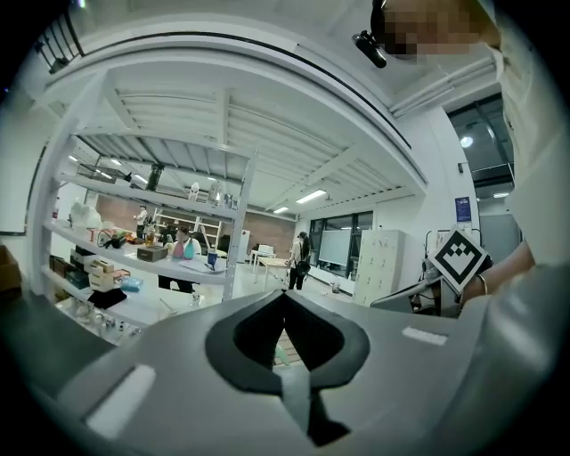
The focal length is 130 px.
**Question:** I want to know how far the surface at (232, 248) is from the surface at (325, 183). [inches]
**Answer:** 121.3 in

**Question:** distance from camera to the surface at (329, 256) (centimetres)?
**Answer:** 487.6 cm

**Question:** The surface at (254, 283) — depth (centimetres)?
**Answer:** 350.0 cm

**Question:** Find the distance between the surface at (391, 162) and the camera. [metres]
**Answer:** 1.567 m

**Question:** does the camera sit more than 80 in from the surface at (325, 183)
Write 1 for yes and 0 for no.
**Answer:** 1

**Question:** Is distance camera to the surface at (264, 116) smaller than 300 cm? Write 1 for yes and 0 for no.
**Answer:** 1

